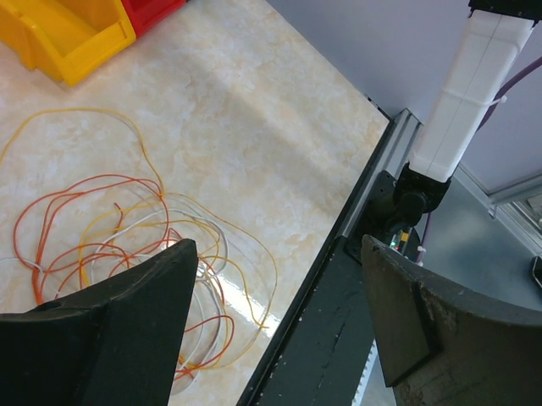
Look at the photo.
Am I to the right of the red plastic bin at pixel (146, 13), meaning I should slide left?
Yes
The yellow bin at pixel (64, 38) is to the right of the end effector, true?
No
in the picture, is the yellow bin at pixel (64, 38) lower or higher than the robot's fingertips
Higher
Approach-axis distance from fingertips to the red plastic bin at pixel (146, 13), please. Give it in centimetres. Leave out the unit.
39.8
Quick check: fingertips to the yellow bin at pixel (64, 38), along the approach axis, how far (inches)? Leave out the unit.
13.5
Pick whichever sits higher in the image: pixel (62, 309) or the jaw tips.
The jaw tips
